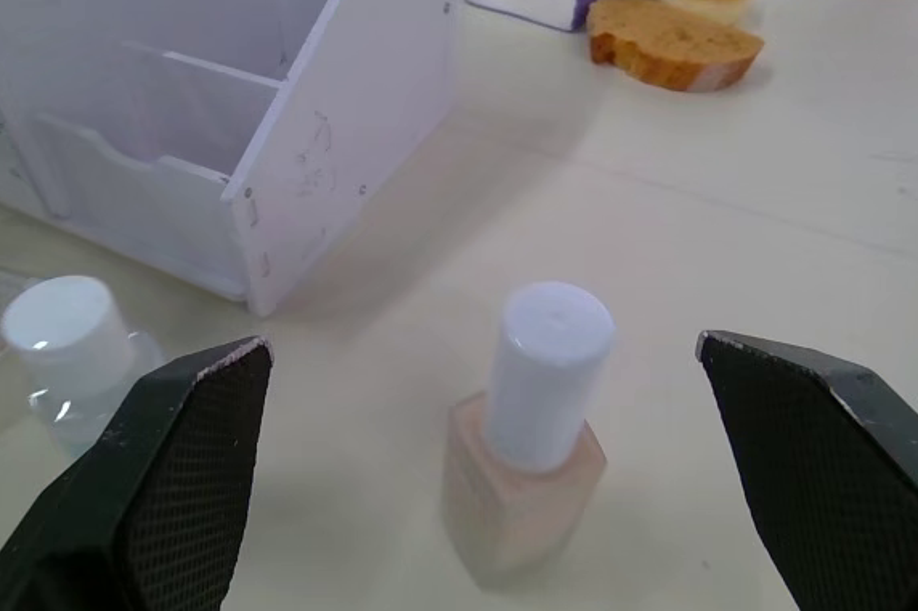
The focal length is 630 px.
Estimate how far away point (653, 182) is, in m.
0.35
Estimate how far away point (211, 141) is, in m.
0.30
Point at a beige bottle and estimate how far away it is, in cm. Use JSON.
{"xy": [523, 462], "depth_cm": 15.3}
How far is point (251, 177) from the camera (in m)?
0.23
